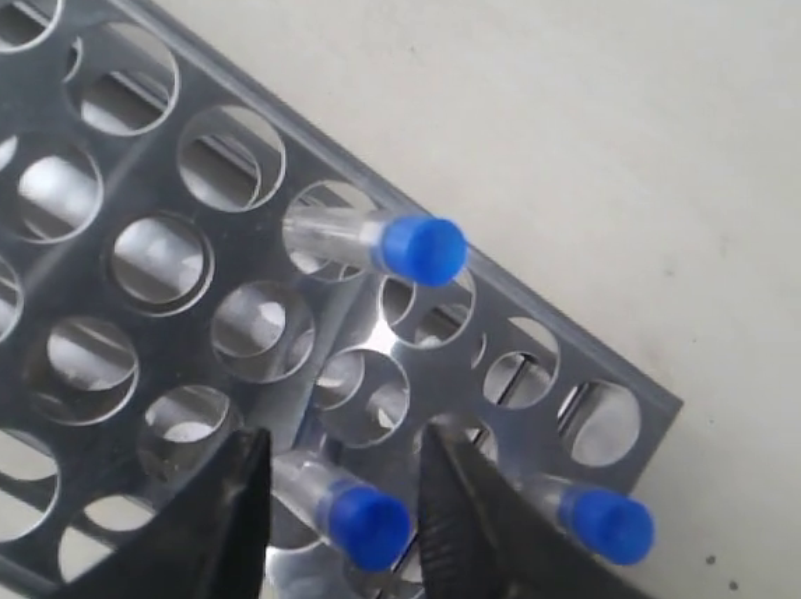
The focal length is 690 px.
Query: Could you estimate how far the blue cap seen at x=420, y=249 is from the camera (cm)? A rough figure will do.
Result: Close to 11 centimeters.
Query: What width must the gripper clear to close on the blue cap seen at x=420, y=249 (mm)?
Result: Probably around 11 millimeters.
